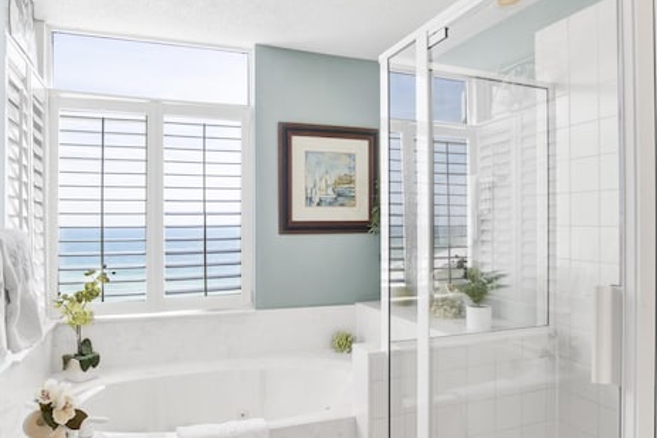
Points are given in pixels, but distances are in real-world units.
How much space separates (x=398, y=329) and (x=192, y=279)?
1586 mm

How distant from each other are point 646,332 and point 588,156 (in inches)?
16.6

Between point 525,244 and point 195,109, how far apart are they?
236 cm

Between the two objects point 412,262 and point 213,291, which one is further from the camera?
point 213,291

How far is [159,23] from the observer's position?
2767mm

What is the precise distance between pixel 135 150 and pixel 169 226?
509mm

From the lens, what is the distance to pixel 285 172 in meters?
3.13

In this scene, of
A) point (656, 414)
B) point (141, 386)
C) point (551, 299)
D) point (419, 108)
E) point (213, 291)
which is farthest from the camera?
point (213, 291)

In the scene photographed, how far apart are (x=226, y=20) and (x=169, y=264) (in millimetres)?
1511

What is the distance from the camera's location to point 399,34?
2945 mm

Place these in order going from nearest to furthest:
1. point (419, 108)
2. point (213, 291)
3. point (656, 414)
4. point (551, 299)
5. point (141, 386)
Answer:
point (656, 414) < point (551, 299) < point (419, 108) < point (141, 386) < point (213, 291)

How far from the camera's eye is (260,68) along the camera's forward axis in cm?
310

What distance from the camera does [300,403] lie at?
2.85m

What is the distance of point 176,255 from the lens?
9.84 feet

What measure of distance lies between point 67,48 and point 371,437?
279 cm

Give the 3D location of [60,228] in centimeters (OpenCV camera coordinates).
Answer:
(-159, 6, 277)

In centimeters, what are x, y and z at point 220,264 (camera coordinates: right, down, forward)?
(-71, 30, 310)

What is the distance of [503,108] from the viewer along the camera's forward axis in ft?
4.74

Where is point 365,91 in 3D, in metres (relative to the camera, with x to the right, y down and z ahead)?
(0.26, -0.90, 3.36)

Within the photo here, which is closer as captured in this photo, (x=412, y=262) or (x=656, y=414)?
(x=656, y=414)

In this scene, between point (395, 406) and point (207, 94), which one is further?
point (207, 94)

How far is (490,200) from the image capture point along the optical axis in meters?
1.51

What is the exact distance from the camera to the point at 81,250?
9.17 ft
